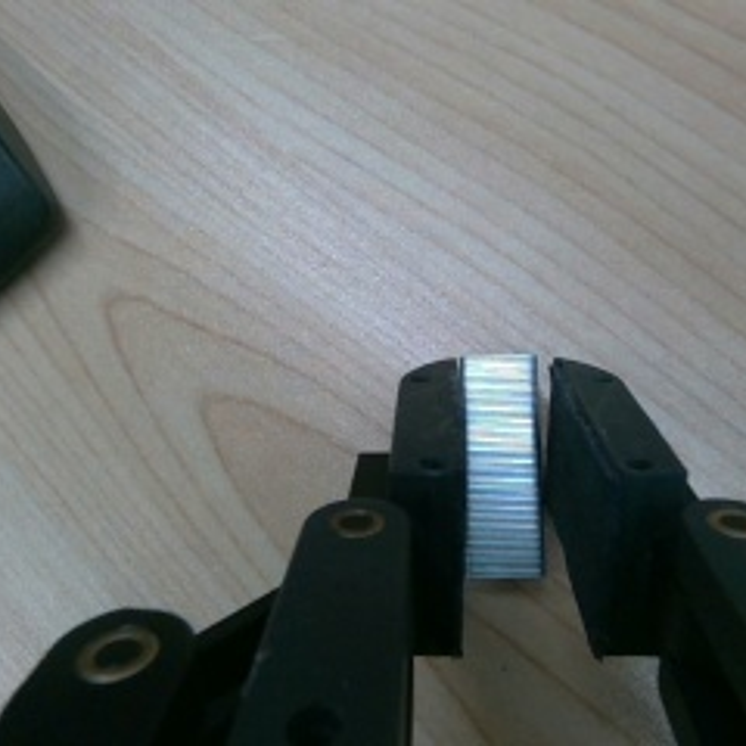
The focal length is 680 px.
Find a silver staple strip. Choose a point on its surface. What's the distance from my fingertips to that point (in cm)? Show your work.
Where the fingertips would meet: at (499, 411), depth ≈ 11.2 cm
Silver staple strip: at (505, 520), depth ≈ 9.3 cm
Ahead = object depth - fingertip depth = 9.3 - 11.2 = -1.9 cm
Right of the fingertips ≈ -0.1 cm
Down from the fingertips ≈ 1.4 cm
Total distance = √(ahead² + right² + down²) = √((-1.9)² + (-0.1)² + 1.4²) = 2.4 cm
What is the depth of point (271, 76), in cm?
14.0
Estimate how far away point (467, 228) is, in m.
0.13
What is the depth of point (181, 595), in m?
0.11
